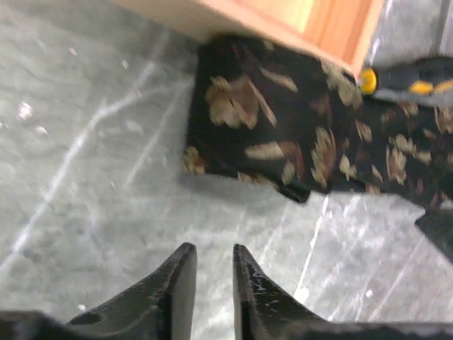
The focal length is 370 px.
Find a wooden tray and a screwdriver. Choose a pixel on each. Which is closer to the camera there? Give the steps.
Wooden tray: at (326, 27), depth ≈ 19.6 cm
Screwdriver: at (426, 76), depth ≈ 24.5 cm
Depths: 19.6 < 24.5
Closer: wooden tray
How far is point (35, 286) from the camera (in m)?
0.180
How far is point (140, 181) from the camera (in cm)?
19.2
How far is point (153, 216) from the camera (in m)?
0.201
